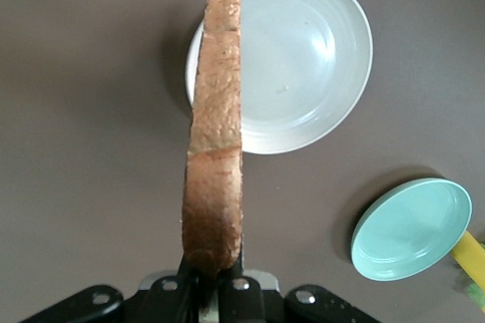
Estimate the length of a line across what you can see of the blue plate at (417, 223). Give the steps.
Real span ≈ 19.9 cm
Opposite edges: (355, 265), (465, 191)
Span in the image = sqrt((465 - 355)^2 + (265 - 191)^2) = 133 px
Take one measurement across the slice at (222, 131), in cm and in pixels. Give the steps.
Real span ≈ 1.6 cm
Opposite edges: (190, 131), (240, 131)
Span in the image = 240 - 190 = 50 px
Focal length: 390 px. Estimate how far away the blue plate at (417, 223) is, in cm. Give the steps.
Distance = focal length * real span / span in the image = 390 * 19.9 / 133 = 58.4 cm
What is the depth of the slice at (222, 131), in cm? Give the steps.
Distance = focal length * real span / span in the image = 390 * 1.6 / 50 = 12.5 cm
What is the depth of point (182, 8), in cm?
36.8
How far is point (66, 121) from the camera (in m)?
0.392
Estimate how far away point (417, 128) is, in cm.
51.7
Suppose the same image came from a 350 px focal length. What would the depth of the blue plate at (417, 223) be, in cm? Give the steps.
Distance = focal length * real span / span in the image = 350 * 19.9 / 133 = 52.4 cm
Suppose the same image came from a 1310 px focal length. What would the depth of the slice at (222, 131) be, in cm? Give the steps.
Distance = focal length * real span / span in the image = 1310 * 1.6 / 50 = 41.9 cm
